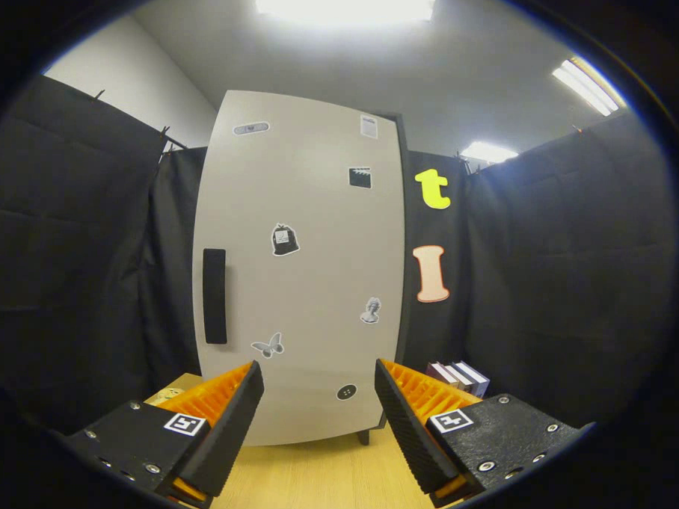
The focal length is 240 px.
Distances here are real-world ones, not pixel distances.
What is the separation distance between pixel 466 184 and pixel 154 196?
1.722 meters

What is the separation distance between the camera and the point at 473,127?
2.226 metres

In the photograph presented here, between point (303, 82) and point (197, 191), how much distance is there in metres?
1.758

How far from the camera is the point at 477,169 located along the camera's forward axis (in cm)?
117.2

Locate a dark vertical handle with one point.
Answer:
[214, 295]

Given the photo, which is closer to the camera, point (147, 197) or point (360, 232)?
point (360, 232)

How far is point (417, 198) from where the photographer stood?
4.032 feet

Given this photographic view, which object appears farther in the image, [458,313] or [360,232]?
[458,313]

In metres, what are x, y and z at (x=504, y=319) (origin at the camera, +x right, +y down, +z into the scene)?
(0.744, 0.322, 0.879)

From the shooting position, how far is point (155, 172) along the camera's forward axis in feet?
3.315

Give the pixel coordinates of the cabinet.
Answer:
(300, 266)

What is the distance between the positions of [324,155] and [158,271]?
1.038 m

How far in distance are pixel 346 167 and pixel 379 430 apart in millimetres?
777

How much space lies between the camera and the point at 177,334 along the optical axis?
87.2 cm

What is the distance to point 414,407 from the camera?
0.279 ft

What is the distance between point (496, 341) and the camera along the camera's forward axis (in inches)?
34.52

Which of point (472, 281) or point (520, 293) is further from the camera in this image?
point (472, 281)

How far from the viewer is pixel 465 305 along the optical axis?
3.599ft

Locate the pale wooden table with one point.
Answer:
(315,483)

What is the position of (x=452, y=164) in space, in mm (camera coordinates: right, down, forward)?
(687, -620, 1281)
